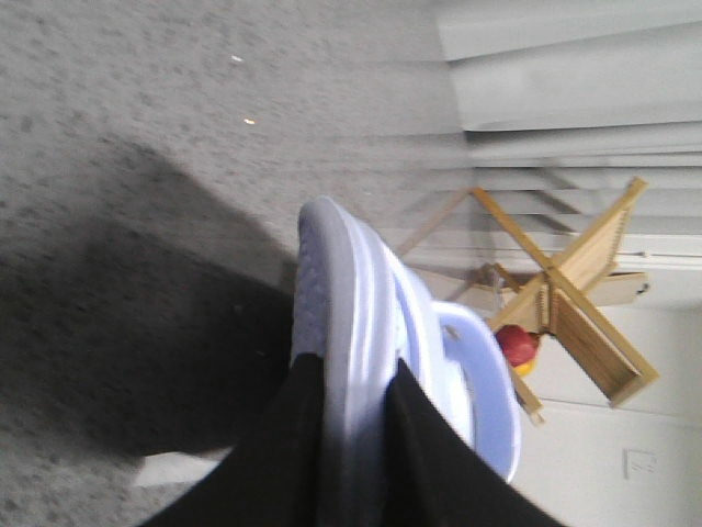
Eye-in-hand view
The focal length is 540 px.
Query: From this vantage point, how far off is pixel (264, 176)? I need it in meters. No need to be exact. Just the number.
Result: 0.26
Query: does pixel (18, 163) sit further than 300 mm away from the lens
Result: No.
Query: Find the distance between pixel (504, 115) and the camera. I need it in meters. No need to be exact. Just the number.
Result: 0.83
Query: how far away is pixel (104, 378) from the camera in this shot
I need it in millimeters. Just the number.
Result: 172
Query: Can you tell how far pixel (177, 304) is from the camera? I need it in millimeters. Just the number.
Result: 203
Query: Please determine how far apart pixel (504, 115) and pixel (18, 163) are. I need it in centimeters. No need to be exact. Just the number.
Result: 78
